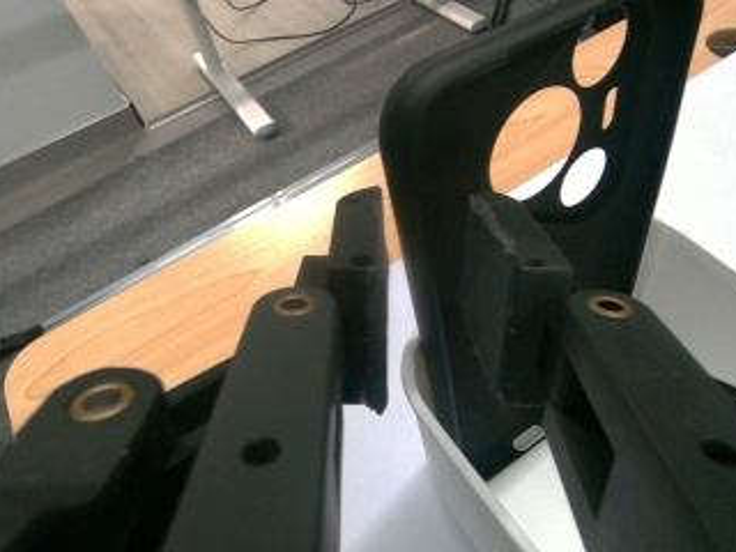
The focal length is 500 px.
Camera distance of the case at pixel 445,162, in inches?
3.8 in
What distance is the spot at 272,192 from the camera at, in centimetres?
128.0 cm
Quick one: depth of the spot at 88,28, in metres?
1.896 m
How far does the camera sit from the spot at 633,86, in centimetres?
11.8 cm
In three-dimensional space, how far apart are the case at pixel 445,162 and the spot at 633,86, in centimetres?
5.9 cm
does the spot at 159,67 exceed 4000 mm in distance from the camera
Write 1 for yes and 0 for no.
0
